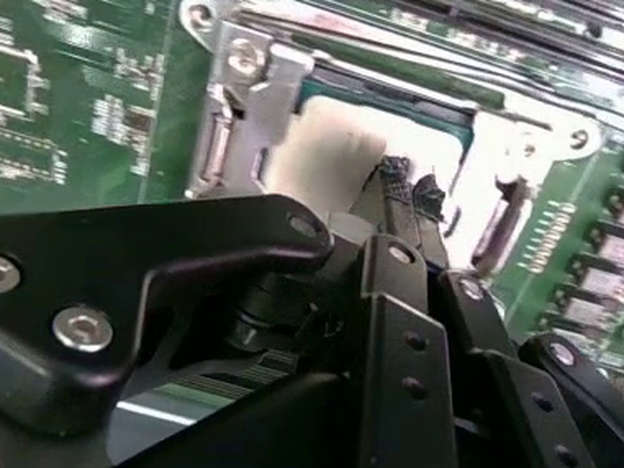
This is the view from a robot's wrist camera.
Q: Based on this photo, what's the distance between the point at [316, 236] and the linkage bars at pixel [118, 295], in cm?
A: Just about 4.1 cm.
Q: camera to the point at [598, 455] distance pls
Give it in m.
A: 0.099 m or so.
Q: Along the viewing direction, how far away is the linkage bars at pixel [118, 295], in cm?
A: Roughly 7.9 cm.
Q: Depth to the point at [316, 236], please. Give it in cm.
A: Somewhere near 11.2 cm.
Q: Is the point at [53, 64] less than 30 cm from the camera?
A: Yes
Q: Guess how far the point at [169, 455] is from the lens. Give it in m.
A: Maybe 0.067 m.
